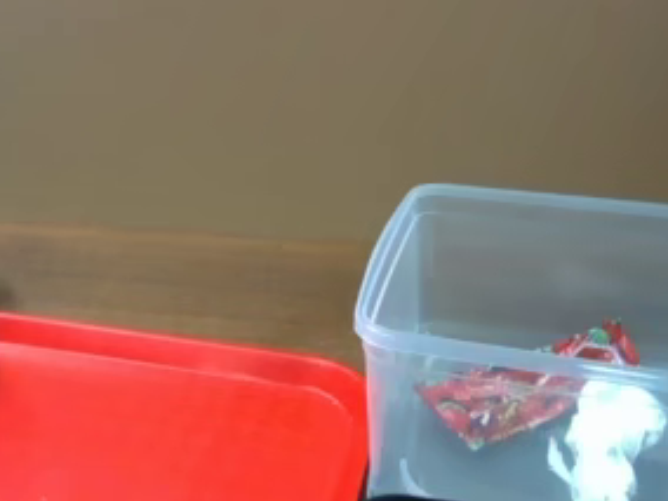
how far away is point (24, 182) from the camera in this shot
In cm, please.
65.0 cm

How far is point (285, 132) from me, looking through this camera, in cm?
60.3 cm

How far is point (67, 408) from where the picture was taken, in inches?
16.5 in

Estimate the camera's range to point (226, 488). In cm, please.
36.5 cm

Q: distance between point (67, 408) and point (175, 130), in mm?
269 mm

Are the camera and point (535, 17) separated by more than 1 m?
No

